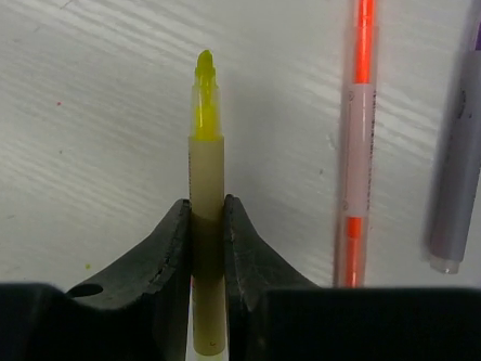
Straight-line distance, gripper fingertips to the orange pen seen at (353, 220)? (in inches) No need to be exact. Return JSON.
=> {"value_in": 2}
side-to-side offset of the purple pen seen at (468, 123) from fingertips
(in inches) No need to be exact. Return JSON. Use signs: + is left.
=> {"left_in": -4}
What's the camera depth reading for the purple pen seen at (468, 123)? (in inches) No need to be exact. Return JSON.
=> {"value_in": 6}
